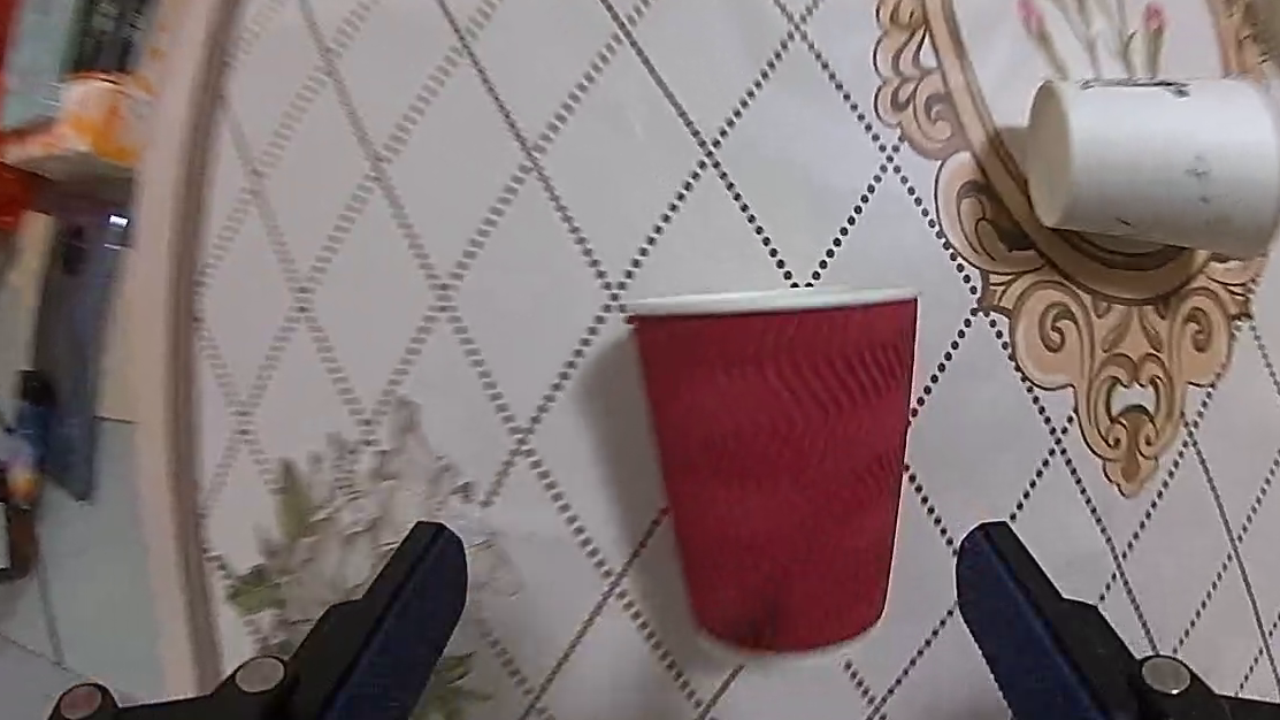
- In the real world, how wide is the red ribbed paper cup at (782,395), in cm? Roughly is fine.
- Approximately 7 centimetres.
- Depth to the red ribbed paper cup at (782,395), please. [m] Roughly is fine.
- It's about 0.18 metres away.
